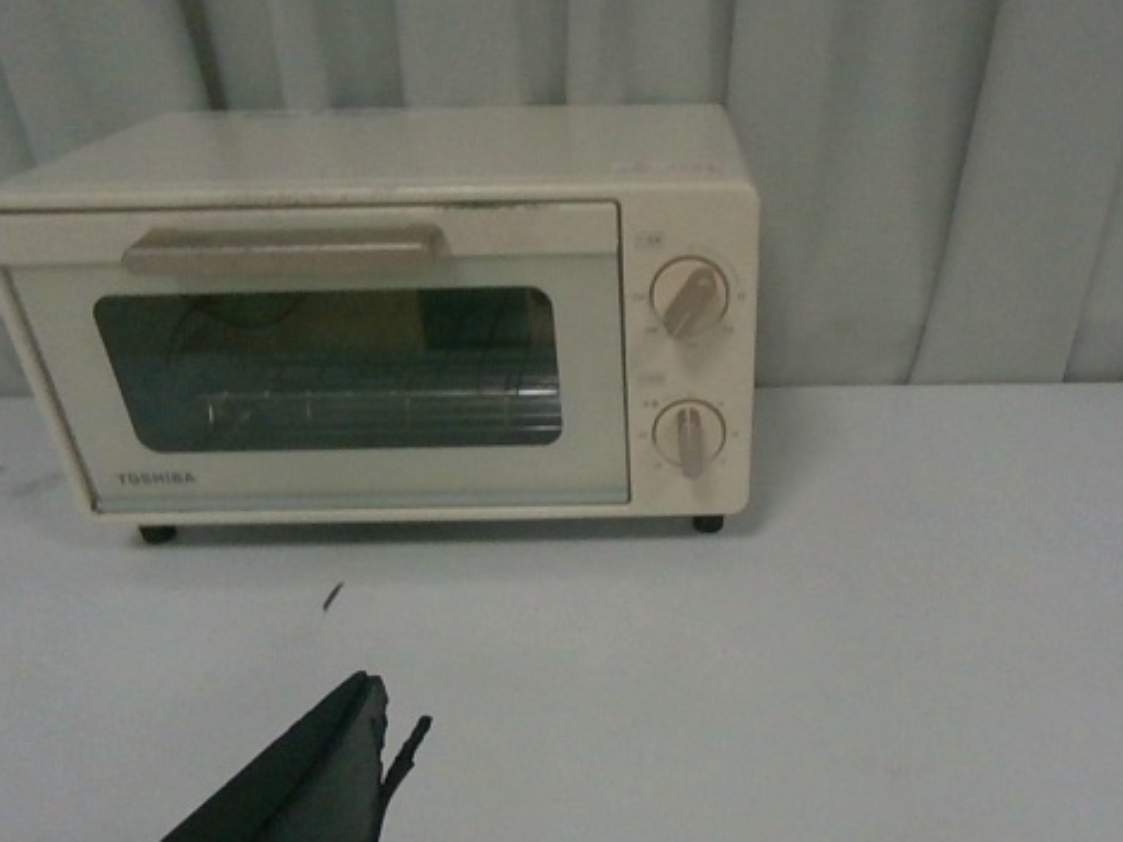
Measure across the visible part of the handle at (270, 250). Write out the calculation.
True size ≈ 14.0 cm
Opposite edges: (124, 253), (441, 247)
Size in pixels = √((441 - 124)² + (253 - 247)²) = 317 px
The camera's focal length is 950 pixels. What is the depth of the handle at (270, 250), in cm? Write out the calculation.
Distance = focal length · true size / size in pixels = 950 · 14.0 / 317 = 42.0 cm
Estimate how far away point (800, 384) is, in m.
0.714
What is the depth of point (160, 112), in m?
0.570
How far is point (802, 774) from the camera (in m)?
0.412
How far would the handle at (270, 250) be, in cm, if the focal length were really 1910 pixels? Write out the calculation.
Distance = focal length · true size / size in pixels = 1910 · 14.0 / 317 = 84.4 cm
